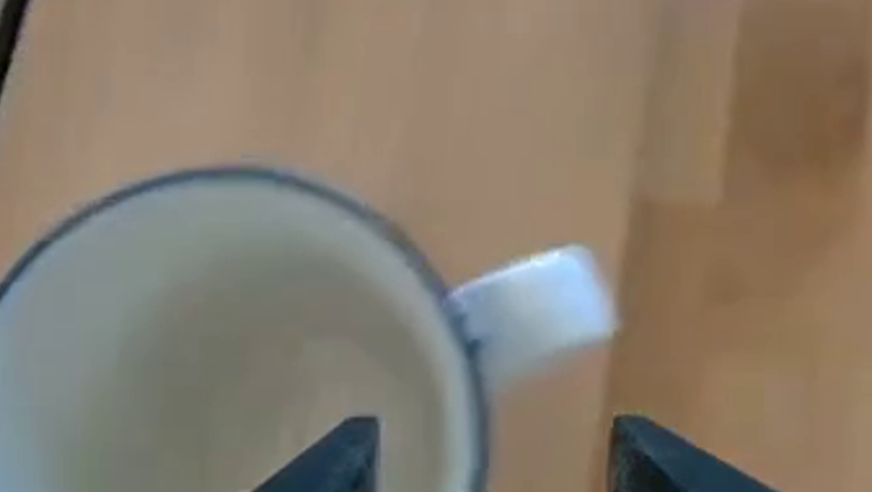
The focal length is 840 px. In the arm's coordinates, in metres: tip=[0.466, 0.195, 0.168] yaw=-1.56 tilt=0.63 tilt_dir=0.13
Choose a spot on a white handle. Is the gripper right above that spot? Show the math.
White handle: at (542, 314)
Where the gripper would land: (491, 461)
Offset right in the image ≈ 0.009 m
Offset up in the image ≈ 0.024 m
Image right, in the arm's axes = (cos(yaw), sin(yaw)) = (cos(-1.56), sin(-1.56)) = (0.011, -1.000)
Image up, in the arm's axes = (-sin(yaw), cos(yaw)) = (1.000, 0.011)
Move = offset right · image right + offset up · image up = 0.009 · (0.011, -1.000) + 0.024 · (1.000, 0.011) = (0.024, -0.009) m
New position = tip + move = (0.466, 0.195) + (0.024, -0.009) = (0.490, 0.186) m
Distance to move = √(0.024² + (-0.009)²) = 0.026 m
Lined up (within 0.02 m)? 0.026 ≥ 0.02, so no
